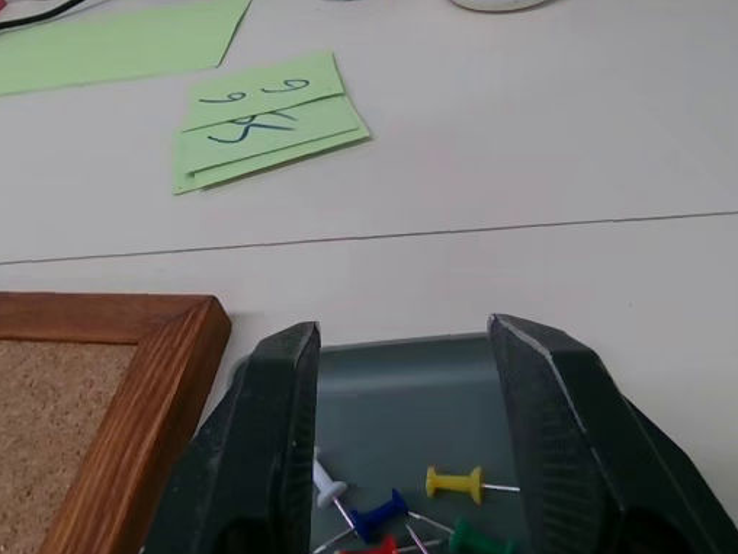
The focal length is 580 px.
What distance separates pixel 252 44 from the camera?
324 mm

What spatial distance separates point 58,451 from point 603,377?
0.460ft

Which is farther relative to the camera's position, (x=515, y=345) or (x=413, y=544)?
(x=413, y=544)

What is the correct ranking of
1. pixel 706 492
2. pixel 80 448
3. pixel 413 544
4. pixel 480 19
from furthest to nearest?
pixel 480 19, pixel 80 448, pixel 413 544, pixel 706 492

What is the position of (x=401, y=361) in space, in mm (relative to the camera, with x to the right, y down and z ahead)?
(9, 23, 157)

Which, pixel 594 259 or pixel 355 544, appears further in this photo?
pixel 594 259

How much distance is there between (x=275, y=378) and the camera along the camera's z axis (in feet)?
0.236

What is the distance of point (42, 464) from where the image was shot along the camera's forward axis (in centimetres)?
14.7

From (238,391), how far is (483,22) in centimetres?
28.8

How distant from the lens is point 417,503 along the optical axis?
0.439ft

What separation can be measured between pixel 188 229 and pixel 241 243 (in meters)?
0.026

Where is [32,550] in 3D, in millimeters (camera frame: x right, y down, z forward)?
(-80, 65, 131)

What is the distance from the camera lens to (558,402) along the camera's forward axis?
7.1 centimetres

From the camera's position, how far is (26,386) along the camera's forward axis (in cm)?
16.5

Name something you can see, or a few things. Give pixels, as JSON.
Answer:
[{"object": "dark-grey tray", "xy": [372, 402]}]

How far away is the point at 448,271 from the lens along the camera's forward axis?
18.6 cm

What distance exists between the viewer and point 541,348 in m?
0.078
